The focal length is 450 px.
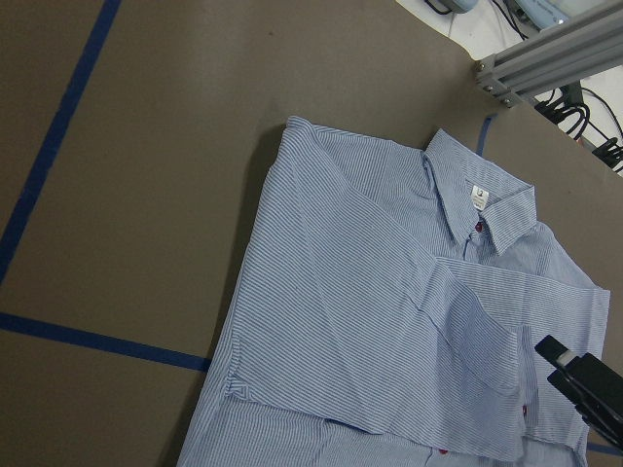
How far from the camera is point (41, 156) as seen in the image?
0.300 meters

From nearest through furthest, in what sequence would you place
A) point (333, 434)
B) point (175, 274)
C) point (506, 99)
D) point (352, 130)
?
1. point (175, 274)
2. point (333, 434)
3. point (352, 130)
4. point (506, 99)

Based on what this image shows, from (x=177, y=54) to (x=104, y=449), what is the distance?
292 mm

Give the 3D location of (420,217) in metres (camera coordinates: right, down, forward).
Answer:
(0.112, -0.019, 0.471)

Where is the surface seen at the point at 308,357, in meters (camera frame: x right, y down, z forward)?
(-0.003, 0.103, 0.383)

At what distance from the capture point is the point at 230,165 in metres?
0.368

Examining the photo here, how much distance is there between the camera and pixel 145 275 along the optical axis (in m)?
0.327

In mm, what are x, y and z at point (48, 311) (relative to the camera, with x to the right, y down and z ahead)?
(-172, 49, 294)

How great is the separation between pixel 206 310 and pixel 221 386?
58mm

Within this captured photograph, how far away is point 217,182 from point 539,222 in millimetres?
421

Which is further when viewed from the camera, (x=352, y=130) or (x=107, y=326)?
(x=352, y=130)

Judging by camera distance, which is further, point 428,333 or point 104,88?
point 428,333

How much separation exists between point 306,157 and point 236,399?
0.210m

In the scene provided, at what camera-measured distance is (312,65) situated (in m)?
0.418

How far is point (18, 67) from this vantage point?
29.6 cm

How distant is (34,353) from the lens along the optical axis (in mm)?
288

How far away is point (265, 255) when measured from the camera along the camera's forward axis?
37.3 centimetres

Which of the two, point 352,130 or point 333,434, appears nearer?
point 333,434

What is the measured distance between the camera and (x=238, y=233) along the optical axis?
36.7 cm

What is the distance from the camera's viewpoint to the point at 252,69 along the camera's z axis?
386mm

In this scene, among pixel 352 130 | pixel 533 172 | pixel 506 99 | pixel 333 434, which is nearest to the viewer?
pixel 333 434

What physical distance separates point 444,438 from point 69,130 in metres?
0.434

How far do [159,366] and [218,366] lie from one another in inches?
1.68
